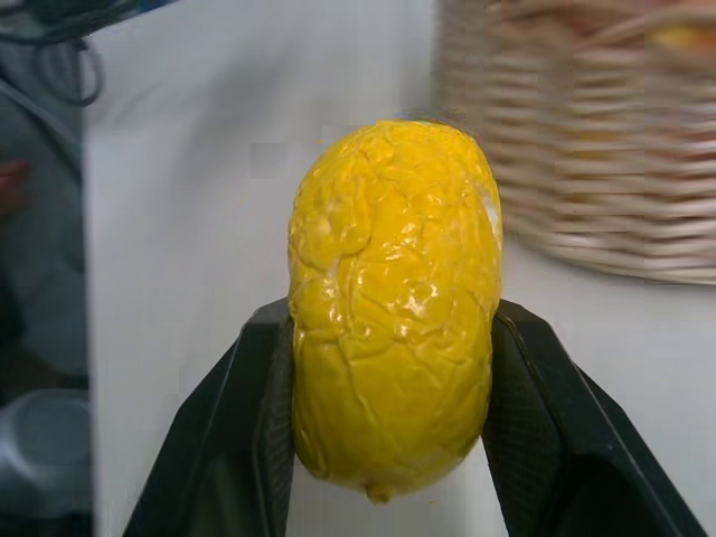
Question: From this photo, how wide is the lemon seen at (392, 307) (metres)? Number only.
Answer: 0.035

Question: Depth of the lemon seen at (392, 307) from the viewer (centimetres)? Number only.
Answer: 6.5

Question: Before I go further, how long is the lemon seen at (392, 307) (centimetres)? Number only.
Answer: 6.6

